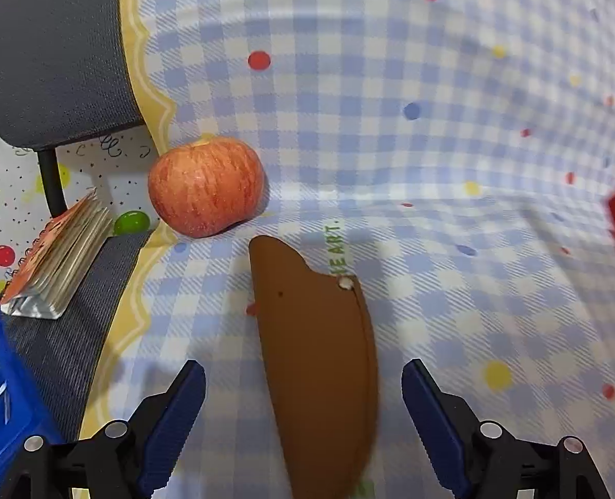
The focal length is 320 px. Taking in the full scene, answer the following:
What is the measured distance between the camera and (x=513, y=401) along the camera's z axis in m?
0.106

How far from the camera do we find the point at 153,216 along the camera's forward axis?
37.4 cm

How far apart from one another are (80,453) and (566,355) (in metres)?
0.213

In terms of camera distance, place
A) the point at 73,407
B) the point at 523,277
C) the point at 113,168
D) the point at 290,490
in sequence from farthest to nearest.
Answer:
the point at 113,168, the point at 523,277, the point at 73,407, the point at 290,490

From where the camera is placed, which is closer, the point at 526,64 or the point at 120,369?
the point at 120,369

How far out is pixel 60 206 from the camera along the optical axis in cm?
23.3

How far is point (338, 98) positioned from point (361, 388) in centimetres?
18.4

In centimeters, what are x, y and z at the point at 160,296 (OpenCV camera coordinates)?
(-8.9, 2.7, 17.5)

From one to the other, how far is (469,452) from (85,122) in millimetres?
295

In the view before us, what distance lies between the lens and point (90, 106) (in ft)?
0.599

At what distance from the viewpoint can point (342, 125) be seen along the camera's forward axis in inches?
8.59

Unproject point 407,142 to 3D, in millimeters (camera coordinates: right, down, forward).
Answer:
(78, -86, 232)

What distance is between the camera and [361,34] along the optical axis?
0.172 meters

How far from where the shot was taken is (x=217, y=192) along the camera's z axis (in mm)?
187

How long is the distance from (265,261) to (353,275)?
0.046 metres

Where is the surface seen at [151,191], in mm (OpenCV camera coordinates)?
(-103, -40, 190)

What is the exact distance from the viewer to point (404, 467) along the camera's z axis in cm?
9.6

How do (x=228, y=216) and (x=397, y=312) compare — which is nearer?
(x=397, y=312)

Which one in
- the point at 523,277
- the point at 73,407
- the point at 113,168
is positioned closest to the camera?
the point at 73,407

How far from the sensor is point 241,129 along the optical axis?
21.9 centimetres

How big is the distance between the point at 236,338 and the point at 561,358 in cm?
17.5

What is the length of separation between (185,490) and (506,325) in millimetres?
172

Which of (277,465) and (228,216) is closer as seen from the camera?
(277,465)
